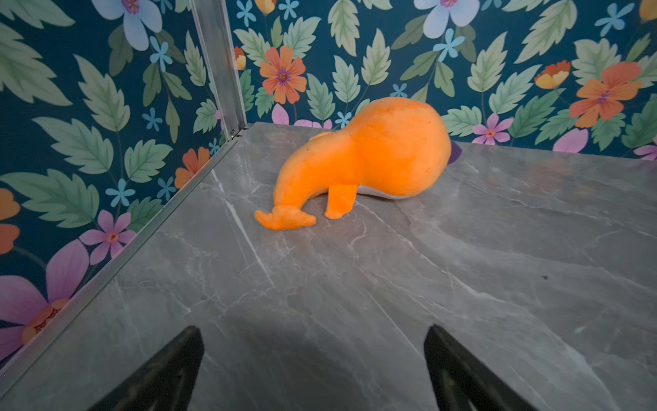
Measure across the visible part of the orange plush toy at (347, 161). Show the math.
Real size ~ 18.6 cm
Endpoints: (276, 184), (447, 131)
Apparent size = sqrt((447 - 276)**2 + (184 - 131)**2) = 179 px
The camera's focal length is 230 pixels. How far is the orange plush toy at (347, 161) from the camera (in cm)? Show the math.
Distance from the camera = focal length * real size / apparent size = 230 * 18.6 / 179 = 23.9 cm
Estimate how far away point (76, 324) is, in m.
0.182
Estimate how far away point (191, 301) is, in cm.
19.4
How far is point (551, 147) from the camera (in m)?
0.372
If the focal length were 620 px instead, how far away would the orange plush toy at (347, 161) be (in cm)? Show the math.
Distance from the camera = focal length * real size / apparent size = 620 * 18.6 / 179 = 64.4 cm
